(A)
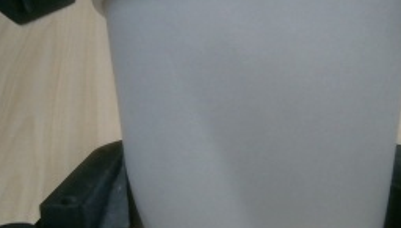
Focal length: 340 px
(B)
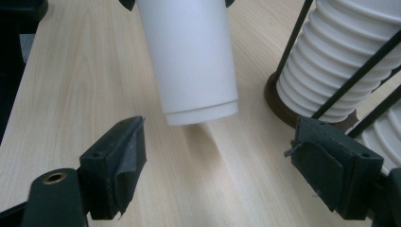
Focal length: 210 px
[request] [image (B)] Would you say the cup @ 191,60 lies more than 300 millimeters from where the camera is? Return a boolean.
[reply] false
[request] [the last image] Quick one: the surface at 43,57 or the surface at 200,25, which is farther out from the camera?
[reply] the surface at 43,57
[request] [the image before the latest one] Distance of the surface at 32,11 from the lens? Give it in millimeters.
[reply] 81 millimeters
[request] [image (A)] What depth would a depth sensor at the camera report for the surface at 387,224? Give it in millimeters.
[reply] 71 millimeters
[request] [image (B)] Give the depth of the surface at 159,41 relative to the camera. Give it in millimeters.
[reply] 137 millimeters
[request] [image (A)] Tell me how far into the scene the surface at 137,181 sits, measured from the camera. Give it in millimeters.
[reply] 61 millimeters
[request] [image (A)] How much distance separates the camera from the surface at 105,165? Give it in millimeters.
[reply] 70 millimeters
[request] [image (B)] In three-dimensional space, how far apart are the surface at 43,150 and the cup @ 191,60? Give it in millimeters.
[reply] 161 millimeters
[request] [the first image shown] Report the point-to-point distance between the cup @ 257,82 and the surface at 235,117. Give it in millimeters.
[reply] 6 millimeters
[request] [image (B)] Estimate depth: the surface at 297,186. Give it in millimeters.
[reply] 184 millimeters
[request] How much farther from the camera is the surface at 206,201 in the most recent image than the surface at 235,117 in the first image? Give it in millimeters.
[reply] 123 millimeters
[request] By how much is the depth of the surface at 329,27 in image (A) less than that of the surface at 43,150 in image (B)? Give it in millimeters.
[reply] 142 millimeters
